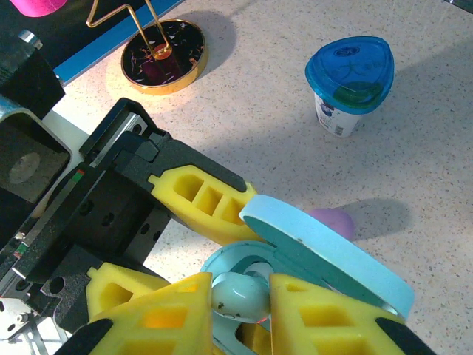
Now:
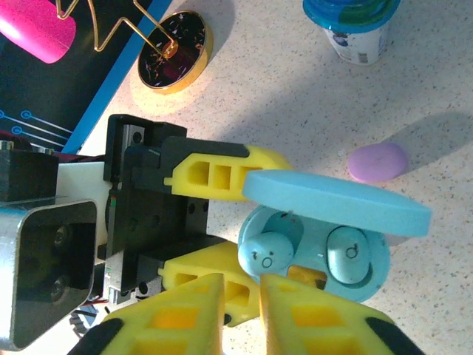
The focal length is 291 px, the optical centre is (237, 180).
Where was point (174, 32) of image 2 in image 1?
[172, 37]
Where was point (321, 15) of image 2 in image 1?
[318, 83]
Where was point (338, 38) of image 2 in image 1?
[326, 107]
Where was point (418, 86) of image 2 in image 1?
[375, 170]
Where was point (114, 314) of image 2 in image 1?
on the gripper
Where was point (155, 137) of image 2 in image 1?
moved
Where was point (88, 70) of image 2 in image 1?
[63, 36]
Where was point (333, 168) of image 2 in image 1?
hidden
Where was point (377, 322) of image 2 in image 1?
on the gripper
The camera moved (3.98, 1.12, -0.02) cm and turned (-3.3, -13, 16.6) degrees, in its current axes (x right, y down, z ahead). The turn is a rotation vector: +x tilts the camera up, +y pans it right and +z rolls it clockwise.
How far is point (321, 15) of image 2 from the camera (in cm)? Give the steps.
Same point in image 1: (318, 83)
Lens distortion: small
With the camera's turn undone = (318, 83) rotated by (3.3, 13, -16.6) degrees = (359, 23)
Disparity in x = 359 - 321 = 38 px
Pixels from centre = 359 - 237 = 122 px
Depth = (focal length × move right - pixels from centre × move ahead) / disparity = (291 × 3.98 - 122 × (-0.02)) / 38 = (1158.18 - (-2.44)) / 38 = 1160.62 / 38 = 30.5 cm
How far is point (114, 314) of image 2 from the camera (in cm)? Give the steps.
Same point in image 1: it moves with the camera, so can't triangulate
Depth ≈ 6.6 cm
